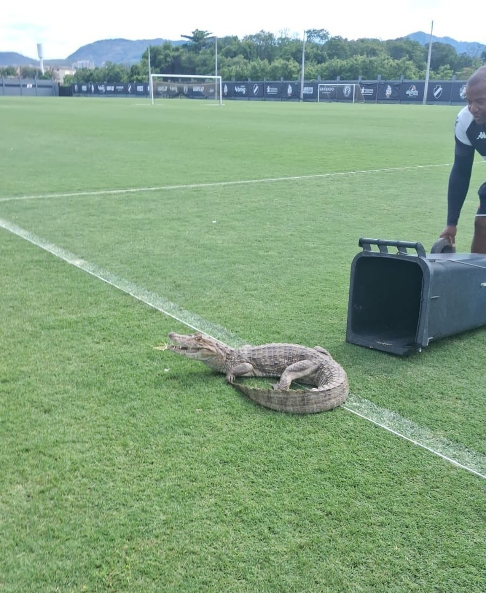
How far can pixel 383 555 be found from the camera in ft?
7.23

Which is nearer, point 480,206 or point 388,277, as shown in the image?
point 388,277

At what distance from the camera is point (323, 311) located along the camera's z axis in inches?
182

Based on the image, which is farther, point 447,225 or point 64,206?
point 64,206

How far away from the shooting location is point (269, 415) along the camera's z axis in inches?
123

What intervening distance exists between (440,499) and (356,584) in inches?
25.6

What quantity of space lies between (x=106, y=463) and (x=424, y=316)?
217 cm

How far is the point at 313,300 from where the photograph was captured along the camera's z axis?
190 inches

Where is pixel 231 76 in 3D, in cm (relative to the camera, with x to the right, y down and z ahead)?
(-139, -2758, 7212)

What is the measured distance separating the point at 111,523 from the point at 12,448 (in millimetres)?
768

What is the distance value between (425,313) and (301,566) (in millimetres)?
2041

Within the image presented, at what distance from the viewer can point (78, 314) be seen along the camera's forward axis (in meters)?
4.42

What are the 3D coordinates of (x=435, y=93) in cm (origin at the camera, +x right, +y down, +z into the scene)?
(1628, -1716, 4881)

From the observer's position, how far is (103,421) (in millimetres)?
3031

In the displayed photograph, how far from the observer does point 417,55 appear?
207 feet

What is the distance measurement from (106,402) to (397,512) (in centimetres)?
165

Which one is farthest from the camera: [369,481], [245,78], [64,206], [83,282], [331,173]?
[245,78]

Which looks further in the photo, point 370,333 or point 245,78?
point 245,78

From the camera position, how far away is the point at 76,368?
11.7ft

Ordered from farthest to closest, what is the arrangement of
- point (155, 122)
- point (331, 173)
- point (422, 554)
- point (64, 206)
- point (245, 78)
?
point (245, 78)
point (155, 122)
point (331, 173)
point (64, 206)
point (422, 554)

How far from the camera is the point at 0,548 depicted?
2.19 m

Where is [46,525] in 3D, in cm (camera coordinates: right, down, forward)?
(-79, 92, 231)

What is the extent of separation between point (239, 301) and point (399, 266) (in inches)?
53.0
